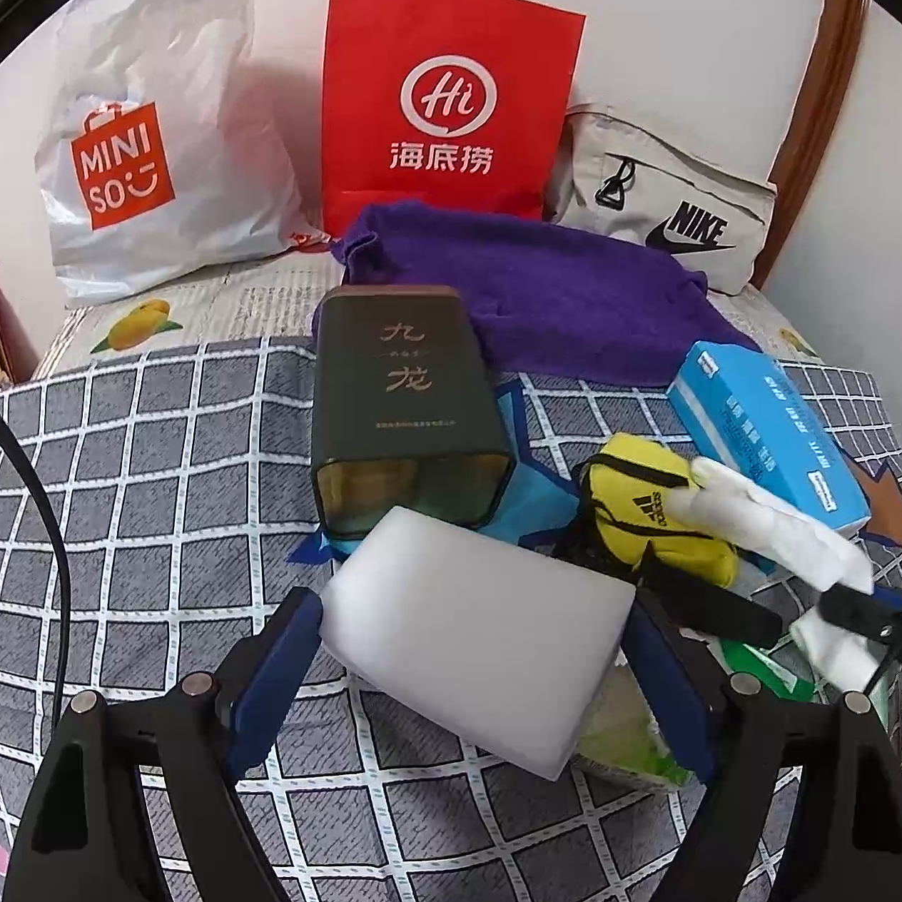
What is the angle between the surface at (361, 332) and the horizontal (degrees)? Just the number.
2
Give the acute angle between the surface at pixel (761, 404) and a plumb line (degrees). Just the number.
79
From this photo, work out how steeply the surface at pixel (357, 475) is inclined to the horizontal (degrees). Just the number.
88
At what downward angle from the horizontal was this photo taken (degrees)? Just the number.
50
